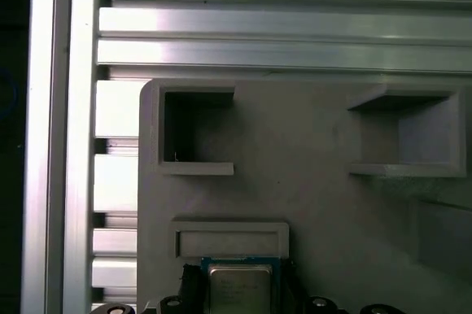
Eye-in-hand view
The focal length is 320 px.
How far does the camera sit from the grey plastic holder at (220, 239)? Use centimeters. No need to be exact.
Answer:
16 cm
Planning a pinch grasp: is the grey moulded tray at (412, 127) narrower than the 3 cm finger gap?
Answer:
Nope
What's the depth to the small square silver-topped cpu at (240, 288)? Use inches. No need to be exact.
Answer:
6 in
